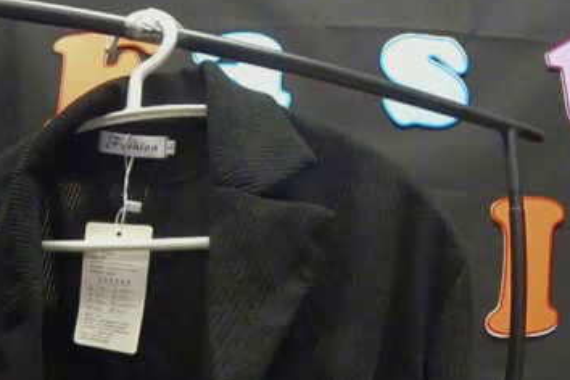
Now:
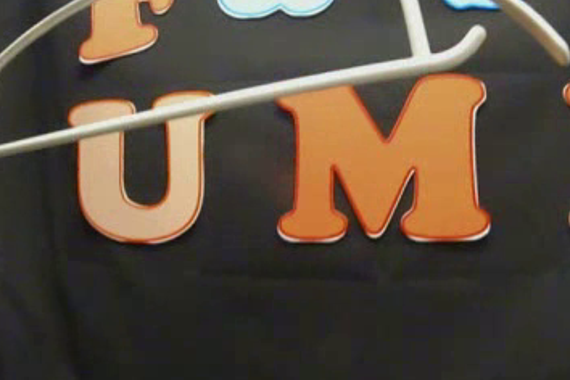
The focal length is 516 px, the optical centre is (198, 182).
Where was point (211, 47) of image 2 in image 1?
hidden
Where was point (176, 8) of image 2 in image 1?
hidden
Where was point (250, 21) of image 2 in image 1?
hidden
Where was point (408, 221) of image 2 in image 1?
hidden
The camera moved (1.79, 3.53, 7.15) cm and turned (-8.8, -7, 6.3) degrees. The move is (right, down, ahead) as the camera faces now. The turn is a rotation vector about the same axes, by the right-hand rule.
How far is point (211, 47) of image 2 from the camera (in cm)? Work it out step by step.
Match in image 1: hidden, so can't triangulate
Depth ≈ 102.1 cm
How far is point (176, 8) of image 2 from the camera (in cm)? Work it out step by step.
Match in image 1: hidden, so can't triangulate
Depth ≈ 108.1 cm
